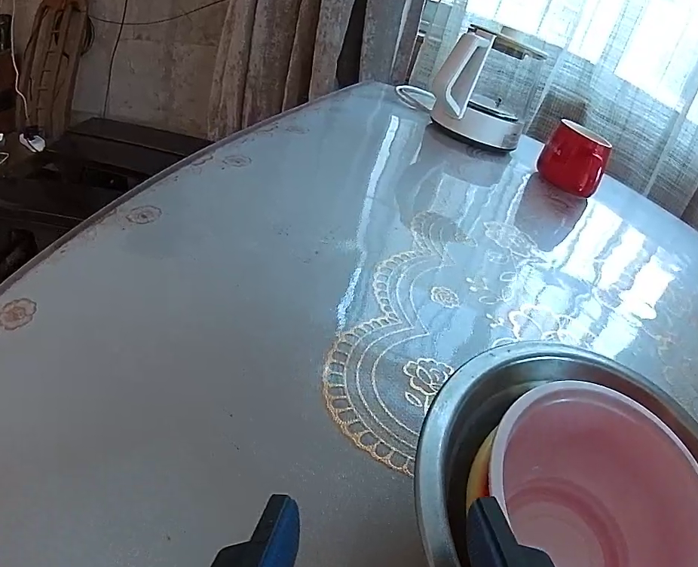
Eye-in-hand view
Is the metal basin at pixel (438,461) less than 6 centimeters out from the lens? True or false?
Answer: False.
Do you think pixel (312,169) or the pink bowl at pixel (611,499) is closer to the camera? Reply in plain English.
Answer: Going with the pink bowl at pixel (611,499).
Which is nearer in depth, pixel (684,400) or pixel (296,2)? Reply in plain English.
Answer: Going with pixel (684,400).
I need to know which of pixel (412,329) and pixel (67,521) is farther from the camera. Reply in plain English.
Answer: Farther: pixel (412,329)
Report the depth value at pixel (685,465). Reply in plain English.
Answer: Estimated at 14.7 centimeters.
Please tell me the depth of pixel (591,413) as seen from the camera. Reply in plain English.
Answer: It's about 16.9 centimeters away.
